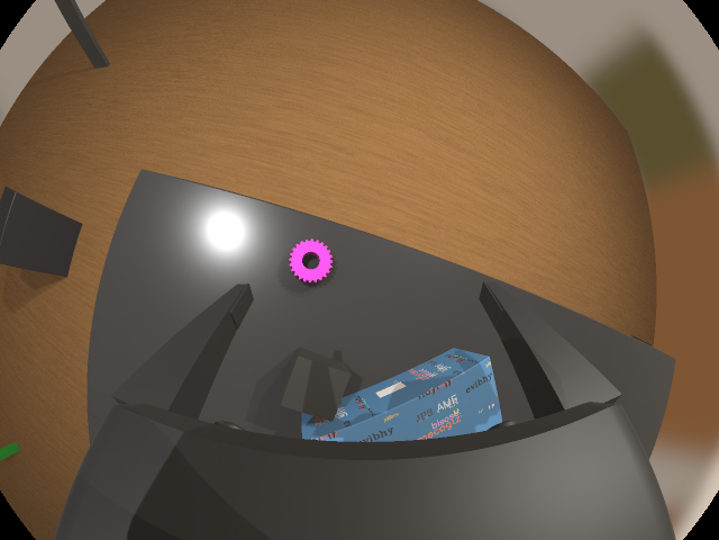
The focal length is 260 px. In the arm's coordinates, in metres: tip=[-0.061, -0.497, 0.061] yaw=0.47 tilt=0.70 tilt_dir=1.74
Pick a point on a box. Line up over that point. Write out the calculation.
Box: pixel (417, 404)
Where the gripper would land if it went straight down: (329, 299)
Gap right in the image ≈ 0.052 m
Gap up in the image ≈ -0.074 m
Image right, in the arm's axes = (cos(yaw), sin(yaw)) = (cos(0.47), sin(0.47)) = (0.892, 0.453)
Image up, in the arm's axes = (-sin(yaw), cos(yaw)) = (-0.453, 0.892)
Move = gap right × image right + gap up × image up = 0.052 × (0.892, 0.453) + (-0.074) × (-0.453, 0.892) = (0.080, -0.042) m
New position = tip + move = (-0.061, -0.497) + (0.080, -0.042) = (0.019, -0.539) m
Distance to move = √(0.080² + (-0.042)²) = 0.090 m
Lined up before moving (within 0.02 m)? 0.090 ≥ 0.02, so no
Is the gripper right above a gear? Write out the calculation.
Gear: pixel (310, 250)
Where the gripper would land if it went straight down: (329, 299)
Gap right in the image ≈ -0.016 m
Gap up in the image ≈ 0.039 m
Image right, in the arm's axes = (cos(yaw), sin(yaw)) = (cos(0.47), sin(0.47)) = (0.892, 0.453)
Image up, in the arm's axes = (-sin(yaw), cos(yaw)) = (-0.453, 0.892)
Move = gap right × image right + gap up × image up = -0.016 × (0.892, 0.453) + 0.039 × (-0.453, 0.892) = (-0.032, 0.028) m
New position = tip + move = (-0.061, -0.497) + (-0.032, 0.028) = (-0.093, -0.469) m
Distance to move = √((-0.032)² + 0.028²) = 0.043 m
Lined up (within 0.02 m)? 0.043 ≥ 0.02, so no
